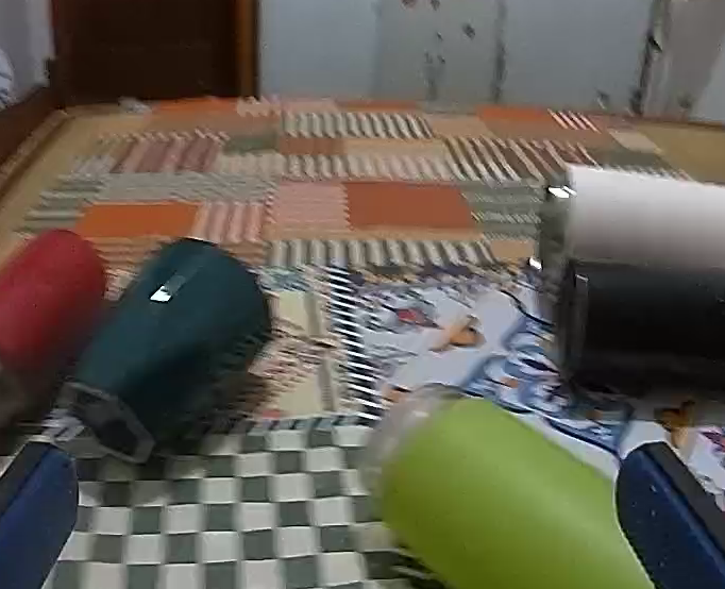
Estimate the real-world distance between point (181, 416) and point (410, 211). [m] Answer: 0.695 m
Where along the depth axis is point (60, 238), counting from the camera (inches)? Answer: 12.5 in
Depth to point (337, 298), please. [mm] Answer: 386 mm
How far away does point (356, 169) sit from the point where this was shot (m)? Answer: 1.034 m
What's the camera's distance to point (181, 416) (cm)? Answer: 25.2 cm
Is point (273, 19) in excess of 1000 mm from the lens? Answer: yep
